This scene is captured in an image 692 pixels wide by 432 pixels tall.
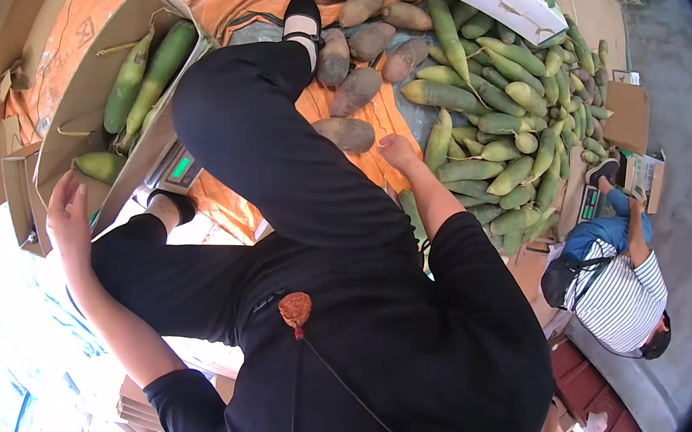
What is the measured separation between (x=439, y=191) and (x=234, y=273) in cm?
35.2

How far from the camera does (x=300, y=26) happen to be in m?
0.470

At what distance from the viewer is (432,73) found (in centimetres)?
60.1

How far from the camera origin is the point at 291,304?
0.873 feet

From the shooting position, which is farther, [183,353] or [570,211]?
[570,211]

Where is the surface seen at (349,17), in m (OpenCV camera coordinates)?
(0.014, -0.454, 0.486)

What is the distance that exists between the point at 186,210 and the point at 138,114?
11.85 inches

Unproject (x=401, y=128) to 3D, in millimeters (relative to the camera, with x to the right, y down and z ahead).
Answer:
(149, -230, 669)

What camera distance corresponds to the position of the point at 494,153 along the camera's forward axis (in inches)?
24.65

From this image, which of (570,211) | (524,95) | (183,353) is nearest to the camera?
(524,95)

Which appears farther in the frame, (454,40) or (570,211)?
(570,211)

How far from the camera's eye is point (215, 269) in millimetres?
374

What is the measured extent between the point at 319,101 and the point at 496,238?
0.731 metres

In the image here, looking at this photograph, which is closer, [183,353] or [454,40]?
[454,40]

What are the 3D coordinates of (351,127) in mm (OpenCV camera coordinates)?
(14, -198, 578)

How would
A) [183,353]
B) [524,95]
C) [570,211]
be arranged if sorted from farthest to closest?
1. [570,211]
2. [183,353]
3. [524,95]

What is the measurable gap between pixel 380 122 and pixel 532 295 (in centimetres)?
136.3

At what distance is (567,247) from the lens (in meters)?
0.755

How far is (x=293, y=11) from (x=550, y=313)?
2.357m

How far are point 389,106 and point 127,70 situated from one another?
23.70 inches

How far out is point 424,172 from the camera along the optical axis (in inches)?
17.68

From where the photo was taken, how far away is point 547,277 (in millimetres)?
789

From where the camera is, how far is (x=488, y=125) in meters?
0.587
